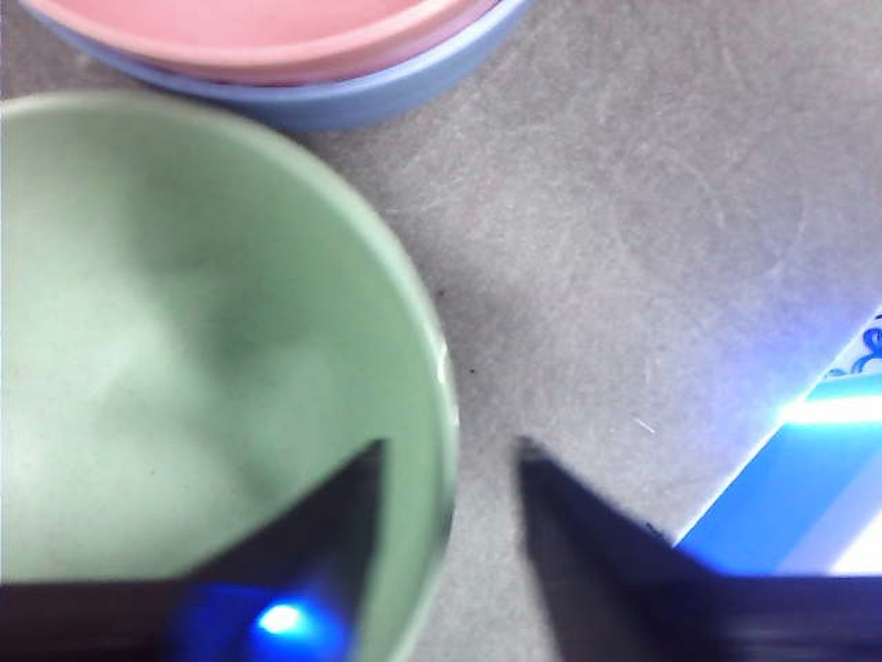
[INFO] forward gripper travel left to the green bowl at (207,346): 0.07 meters.
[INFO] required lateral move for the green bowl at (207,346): Left.
